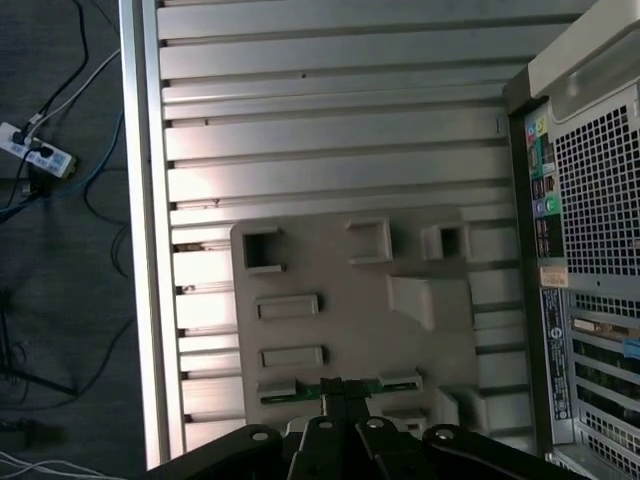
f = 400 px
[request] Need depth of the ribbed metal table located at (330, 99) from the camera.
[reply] The depth is 38.1 cm.
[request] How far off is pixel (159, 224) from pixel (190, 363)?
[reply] Just about 13.3 cm.
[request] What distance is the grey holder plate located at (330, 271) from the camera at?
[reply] Around 36.7 cm.
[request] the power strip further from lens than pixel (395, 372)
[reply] Yes.
